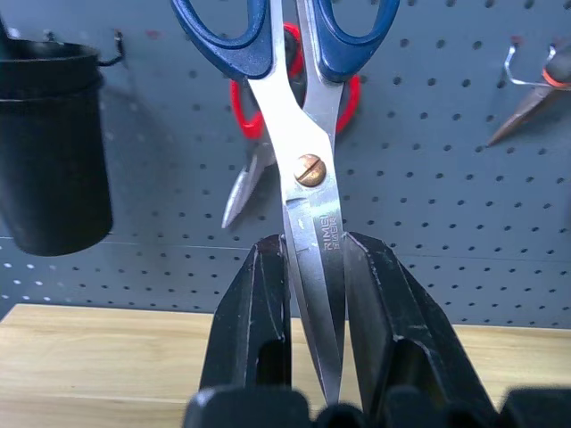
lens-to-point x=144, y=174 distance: 29 cm
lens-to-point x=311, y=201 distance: 10 cm
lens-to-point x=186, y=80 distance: 25 cm
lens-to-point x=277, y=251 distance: 9 cm
